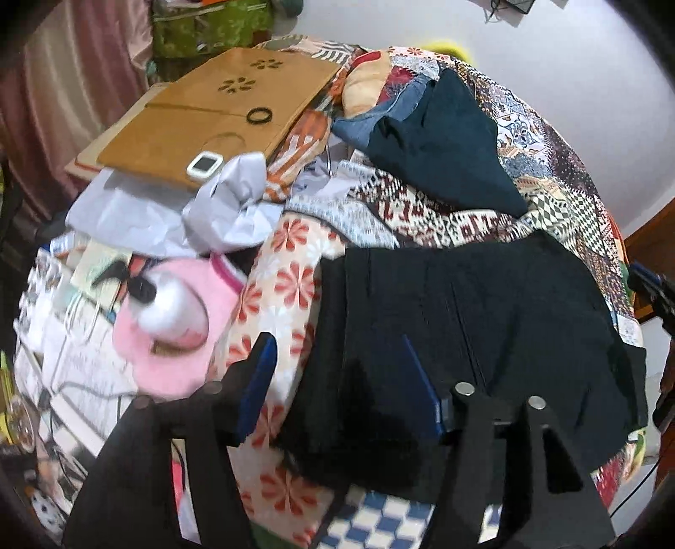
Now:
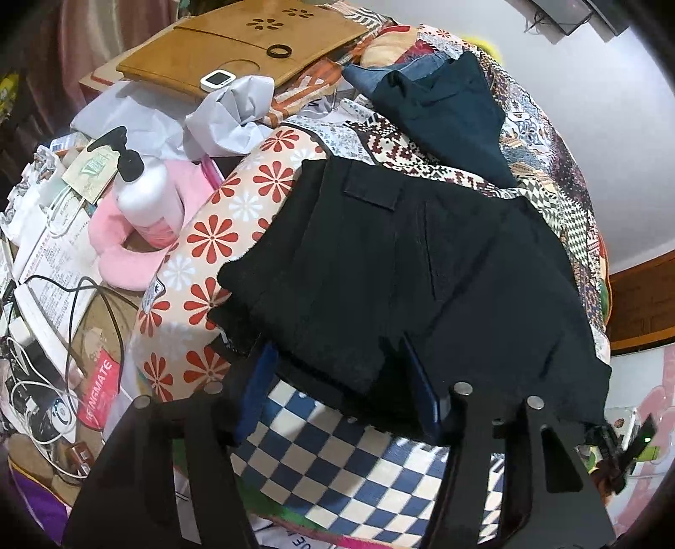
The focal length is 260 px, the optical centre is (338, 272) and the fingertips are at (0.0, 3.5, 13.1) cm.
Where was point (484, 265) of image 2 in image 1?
[518, 340]
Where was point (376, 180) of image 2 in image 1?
[398, 267]
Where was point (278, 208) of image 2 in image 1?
[308, 316]
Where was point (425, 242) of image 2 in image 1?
[459, 324]
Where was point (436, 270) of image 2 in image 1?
[475, 355]
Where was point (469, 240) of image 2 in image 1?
[500, 310]
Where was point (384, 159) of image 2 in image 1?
[397, 225]
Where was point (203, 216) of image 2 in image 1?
[235, 337]
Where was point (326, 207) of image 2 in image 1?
[357, 316]
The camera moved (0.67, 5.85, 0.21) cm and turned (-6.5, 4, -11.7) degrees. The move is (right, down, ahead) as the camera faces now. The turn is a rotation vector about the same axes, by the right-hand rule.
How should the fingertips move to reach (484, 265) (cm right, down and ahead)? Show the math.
In image 1: (518, 340)
Lens distortion: too large to triangulate
Depth ≈ 17.2 cm
Right of the camera ≈ 10.9 cm
Down from the camera ≈ -0.5 cm
From the fingertips = (right, down, depth) − fingertips = (10.9, -0.5, 17.2) − (0.0, 3.5, 13.1) = (10.9, -4.0, 4.1) cm
Between the fingers? no
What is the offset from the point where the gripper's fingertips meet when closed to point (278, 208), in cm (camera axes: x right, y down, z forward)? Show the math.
In image 1: (308, 316)
Lens distortion: small
Corrected for the turn = (308, 316) rotated by (6.5, -4, 11.7) degrees = (285, 278)
Disparity in y = 278 − 208 = 70 px
Pixels from centre = 278 − 272 = 6 px
Depth = (focal length × move down − pixels from centre × move ahead) ÷ disparity = (260 × 5.85 − 6 × 0.21) ÷ 70 = (1521 − 1.26) ÷ 70 = 1519.74 ÷ 70 = 21.7 cm
Right of the camera ≈ -5.2 cm
Down from the camera ≈ -5.5 cm
From the fingertips = (right, down, depth) − fingertips = (-5.2, -5.5, 21.7) − (0.0, 3.5, 13.1) = (-5.2, -9.0, 8.6) cm
Between the fingers? no
